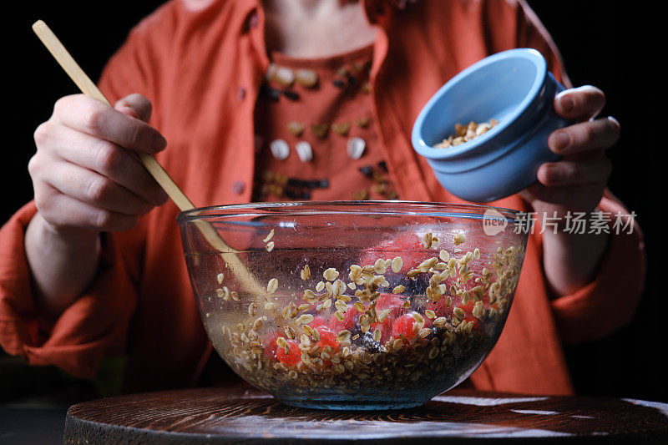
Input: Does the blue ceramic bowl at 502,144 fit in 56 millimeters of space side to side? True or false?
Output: False.
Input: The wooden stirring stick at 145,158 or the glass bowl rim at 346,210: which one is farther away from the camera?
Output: Probably the wooden stirring stick.
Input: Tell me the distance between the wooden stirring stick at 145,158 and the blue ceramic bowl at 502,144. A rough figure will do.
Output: That's roughly 23 centimeters.
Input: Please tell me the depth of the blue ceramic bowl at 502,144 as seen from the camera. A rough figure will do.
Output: The blue ceramic bowl at 502,144 sits about 59 centimeters away.
